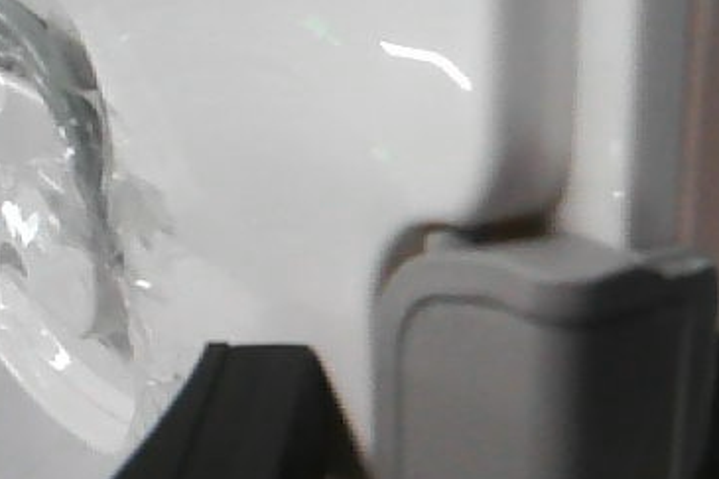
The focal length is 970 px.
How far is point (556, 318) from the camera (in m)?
0.077
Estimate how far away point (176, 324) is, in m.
0.132
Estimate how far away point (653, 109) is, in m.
0.091
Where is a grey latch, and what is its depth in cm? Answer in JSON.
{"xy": [544, 363], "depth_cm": 7.8}
